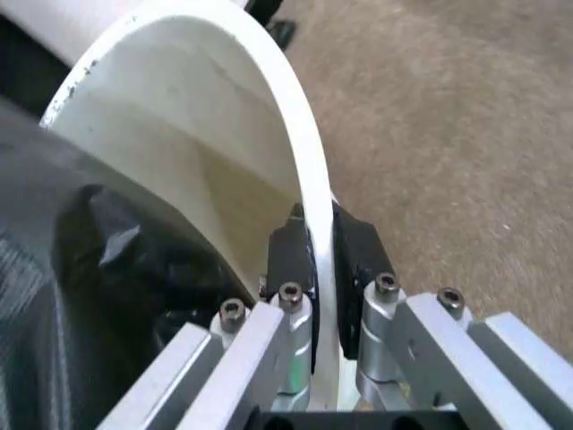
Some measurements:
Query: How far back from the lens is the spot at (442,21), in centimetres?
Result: 39.8 cm
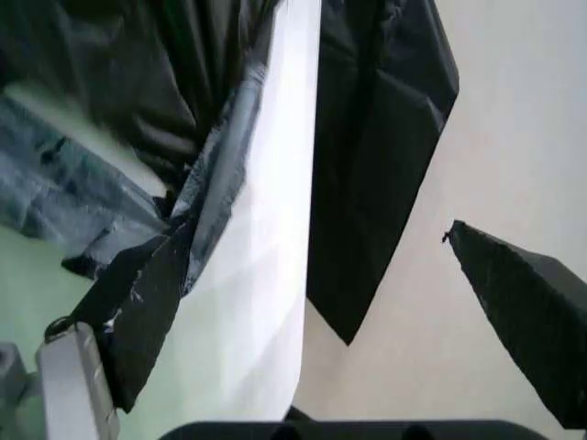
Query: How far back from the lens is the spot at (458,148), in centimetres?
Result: 36.9 cm
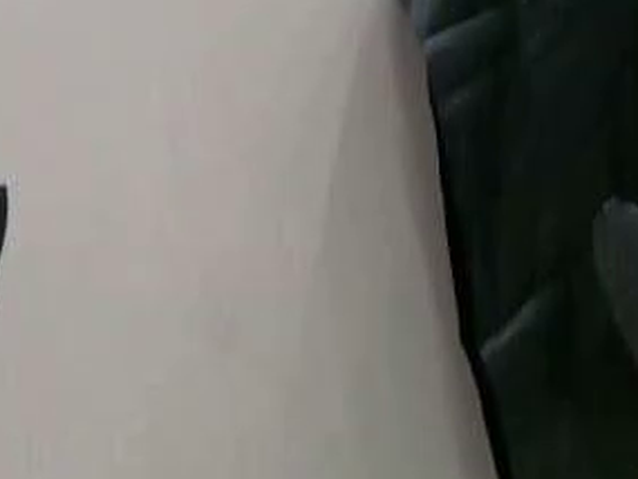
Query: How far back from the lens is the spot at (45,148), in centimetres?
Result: 38.8 cm
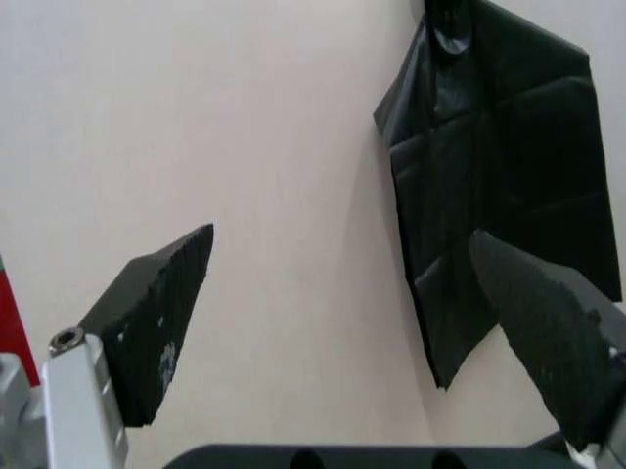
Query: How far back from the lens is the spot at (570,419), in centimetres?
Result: 8.1 cm
